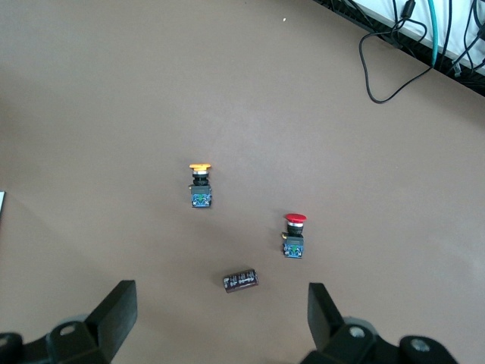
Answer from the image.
1. Tell the distance of the fingers tips to the red-capped button at pixel x=294, y=237. In centimetres, please.
approximately 38.7 centimeters
